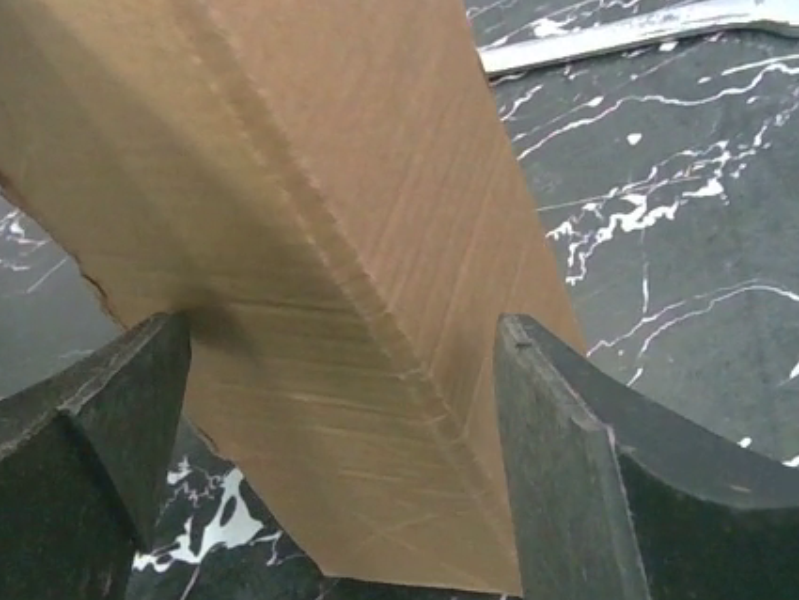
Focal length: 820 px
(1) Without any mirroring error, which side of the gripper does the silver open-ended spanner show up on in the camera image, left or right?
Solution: right
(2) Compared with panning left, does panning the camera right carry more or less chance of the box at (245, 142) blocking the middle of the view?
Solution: less
